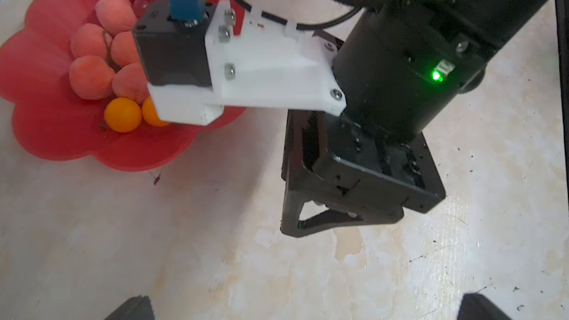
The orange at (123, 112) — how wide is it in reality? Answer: 3.2 cm
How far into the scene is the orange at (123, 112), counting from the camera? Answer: 31.1 cm
